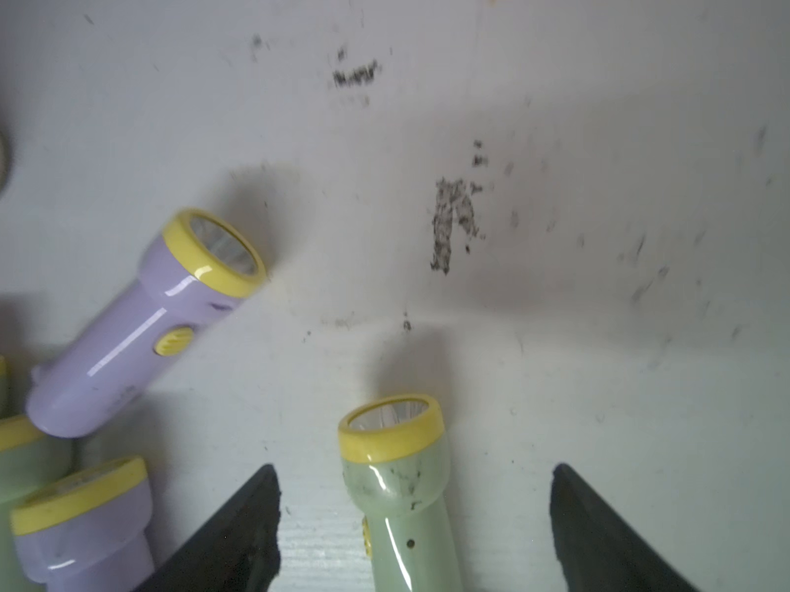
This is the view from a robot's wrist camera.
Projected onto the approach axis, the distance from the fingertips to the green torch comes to 21 mm.
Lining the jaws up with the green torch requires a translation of 6 mm left and 38 mm down.
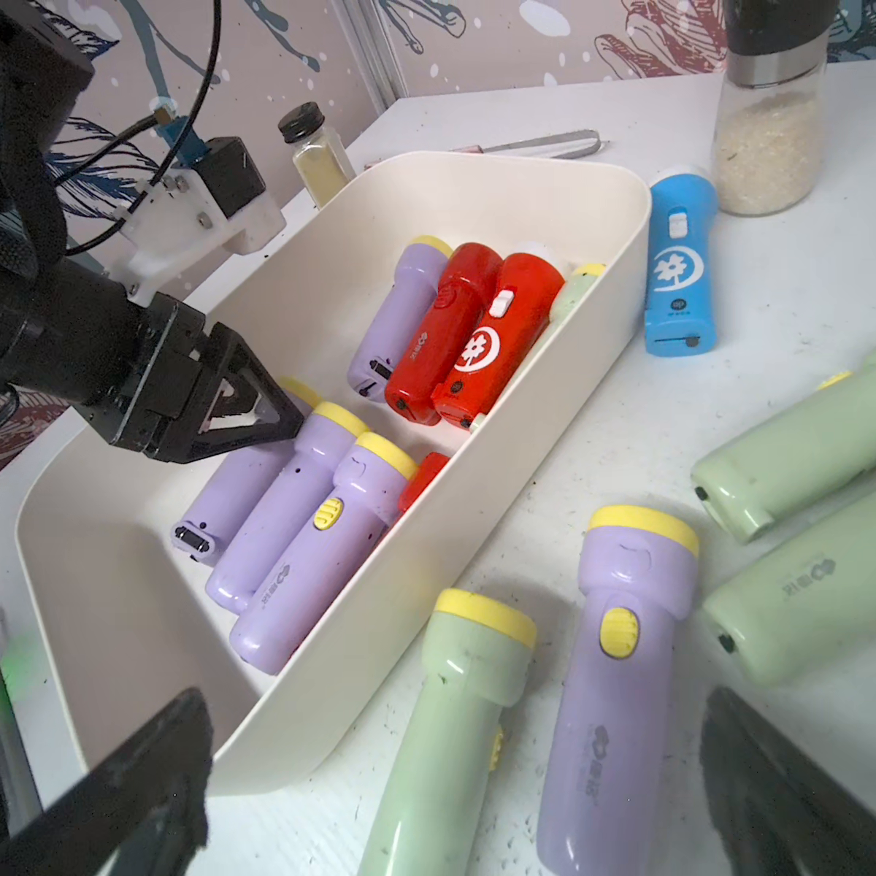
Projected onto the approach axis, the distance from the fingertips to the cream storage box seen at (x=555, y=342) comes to 154 mm.
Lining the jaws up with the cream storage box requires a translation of 43 mm right and 23 mm up.
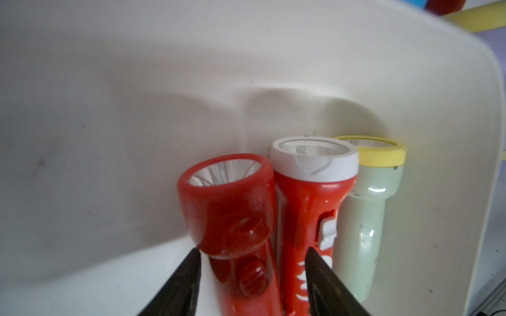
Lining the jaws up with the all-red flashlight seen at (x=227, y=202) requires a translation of 10 mm left and 40 mm up.
